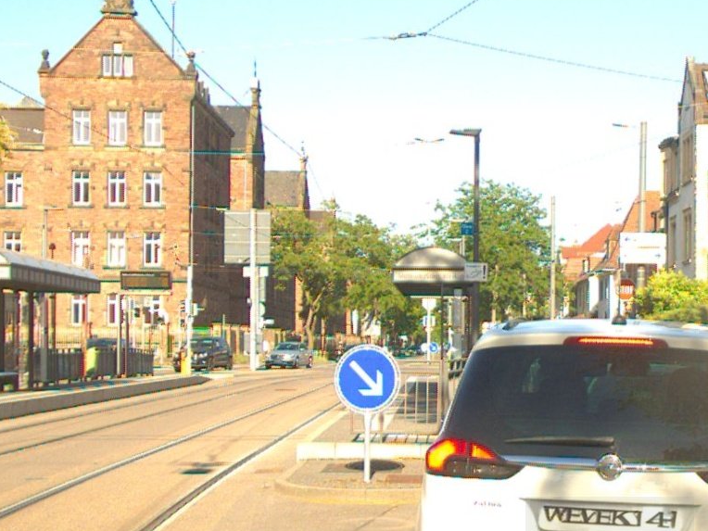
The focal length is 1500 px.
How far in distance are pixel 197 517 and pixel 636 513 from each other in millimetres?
7635

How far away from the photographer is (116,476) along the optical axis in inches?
689

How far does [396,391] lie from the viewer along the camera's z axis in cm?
1508

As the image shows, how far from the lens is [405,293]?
127 ft

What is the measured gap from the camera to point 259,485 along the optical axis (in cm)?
1608

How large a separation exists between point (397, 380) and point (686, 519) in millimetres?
9069

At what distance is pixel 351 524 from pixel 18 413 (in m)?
18.7

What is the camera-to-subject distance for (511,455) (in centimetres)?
625

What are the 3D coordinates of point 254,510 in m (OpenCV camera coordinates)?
(-0.93, 2.19, 14.22)

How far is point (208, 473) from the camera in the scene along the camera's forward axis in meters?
17.7

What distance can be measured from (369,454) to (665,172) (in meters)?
59.9

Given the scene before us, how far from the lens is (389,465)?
16.9m

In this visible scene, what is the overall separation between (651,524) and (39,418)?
2515cm

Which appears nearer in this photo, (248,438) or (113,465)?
(113,465)

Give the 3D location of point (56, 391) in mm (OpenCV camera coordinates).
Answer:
(-7036, 2888, 36884)

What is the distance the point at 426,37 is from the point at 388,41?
0.54 m

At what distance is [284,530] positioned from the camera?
12281mm

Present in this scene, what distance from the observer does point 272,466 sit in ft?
60.7

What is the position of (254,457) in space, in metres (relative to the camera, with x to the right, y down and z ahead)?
(-1.32, 2.44, 20.20)
